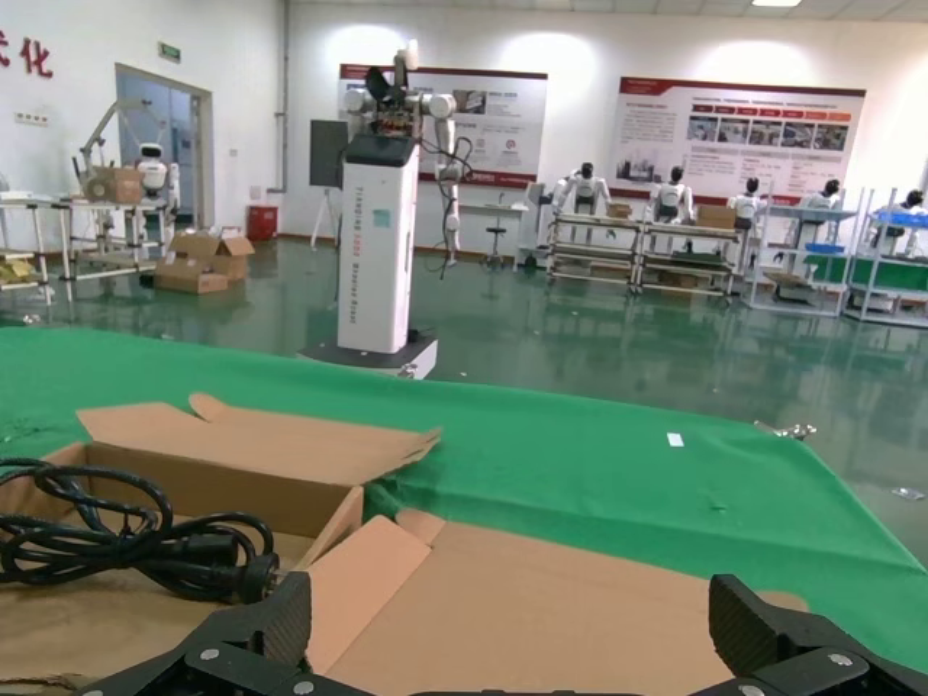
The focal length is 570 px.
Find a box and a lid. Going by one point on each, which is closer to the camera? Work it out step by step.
Box: pixel (714, 216), depth ≈ 574.3 cm
Lid: pixel (284, 445), depth ≈ 55.9 cm
Depths: 55.9 < 574.3
Closer: lid
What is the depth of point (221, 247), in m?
5.005
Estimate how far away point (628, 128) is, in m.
6.083
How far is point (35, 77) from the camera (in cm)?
441.4
